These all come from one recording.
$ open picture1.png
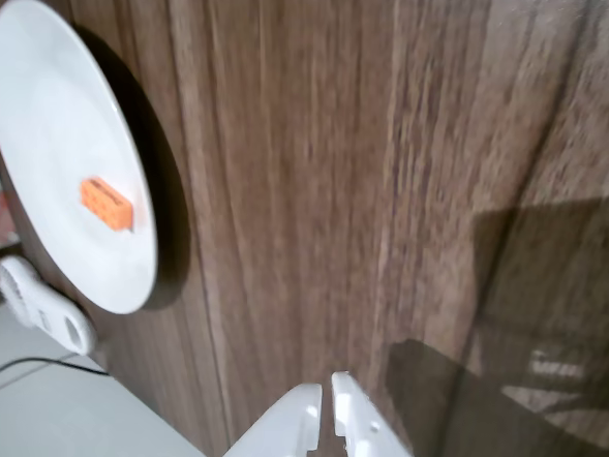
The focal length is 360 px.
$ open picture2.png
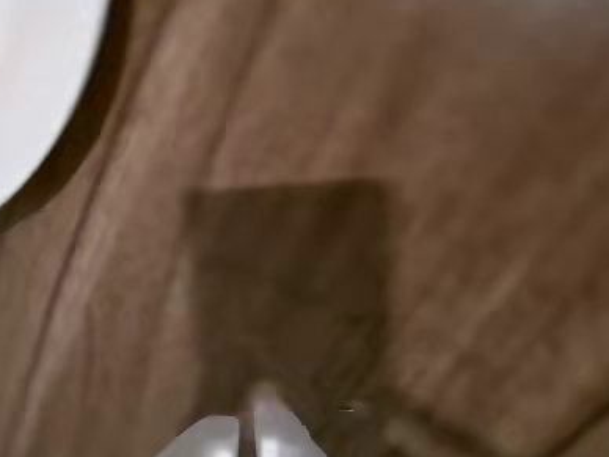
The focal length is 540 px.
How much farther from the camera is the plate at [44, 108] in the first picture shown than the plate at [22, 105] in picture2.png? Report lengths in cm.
10.2 centimetres.
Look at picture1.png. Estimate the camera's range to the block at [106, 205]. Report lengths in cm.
21.6 centimetres.
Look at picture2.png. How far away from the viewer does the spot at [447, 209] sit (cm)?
14.3 centimetres.
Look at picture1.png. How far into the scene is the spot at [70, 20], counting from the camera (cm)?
21.4 centimetres.
